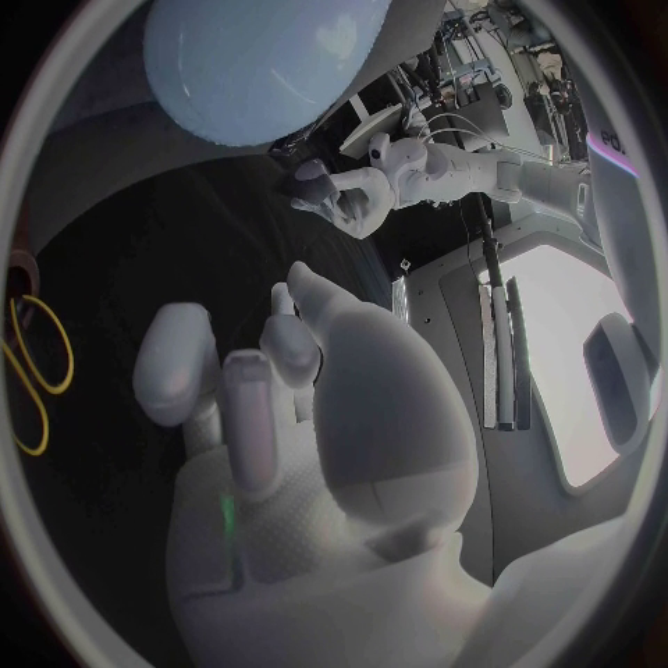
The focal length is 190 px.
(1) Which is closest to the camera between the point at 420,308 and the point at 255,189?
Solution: the point at 255,189
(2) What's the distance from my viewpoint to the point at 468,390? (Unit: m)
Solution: 1.32 m
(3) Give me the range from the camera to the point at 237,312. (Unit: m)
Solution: 0.65 m
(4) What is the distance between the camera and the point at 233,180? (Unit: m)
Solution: 0.73 m
